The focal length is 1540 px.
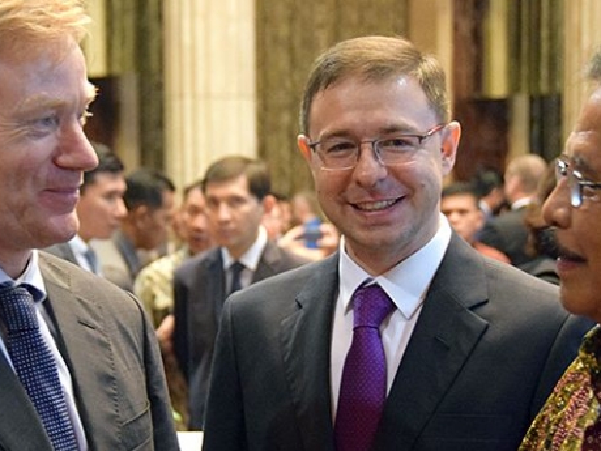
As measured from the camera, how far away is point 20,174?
237 cm

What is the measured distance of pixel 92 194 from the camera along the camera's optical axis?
7.94 meters

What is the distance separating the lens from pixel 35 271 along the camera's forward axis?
2515 millimetres

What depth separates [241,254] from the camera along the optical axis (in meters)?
7.44

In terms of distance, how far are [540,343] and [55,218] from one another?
1.10 m

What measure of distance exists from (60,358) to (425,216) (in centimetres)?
96

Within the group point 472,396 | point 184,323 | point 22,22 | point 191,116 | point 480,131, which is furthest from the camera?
point 480,131

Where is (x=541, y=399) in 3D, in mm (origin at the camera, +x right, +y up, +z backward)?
(470, -339, -2996)

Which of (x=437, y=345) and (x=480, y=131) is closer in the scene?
(x=437, y=345)

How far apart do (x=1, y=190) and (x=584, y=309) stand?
907mm

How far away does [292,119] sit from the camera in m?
15.0

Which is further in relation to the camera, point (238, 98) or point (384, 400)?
point (238, 98)

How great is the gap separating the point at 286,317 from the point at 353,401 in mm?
263

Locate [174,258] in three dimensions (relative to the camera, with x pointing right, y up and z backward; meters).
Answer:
(-0.72, -0.19, -8.74)

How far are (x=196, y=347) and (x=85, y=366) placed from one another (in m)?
4.67

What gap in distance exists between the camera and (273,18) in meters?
15.1

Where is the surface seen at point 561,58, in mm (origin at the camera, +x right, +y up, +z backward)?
(2621, 1681, -15533)

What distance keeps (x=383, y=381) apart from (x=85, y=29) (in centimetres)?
98

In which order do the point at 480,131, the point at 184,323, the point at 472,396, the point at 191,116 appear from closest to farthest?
1. the point at 472,396
2. the point at 184,323
3. the point at 191,116
4. the point at 480,131

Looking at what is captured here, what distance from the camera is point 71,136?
2.43 m

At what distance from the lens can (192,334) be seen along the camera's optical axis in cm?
722

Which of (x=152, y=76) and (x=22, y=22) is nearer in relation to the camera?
(x=22, y=22)

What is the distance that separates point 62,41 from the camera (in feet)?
7.88
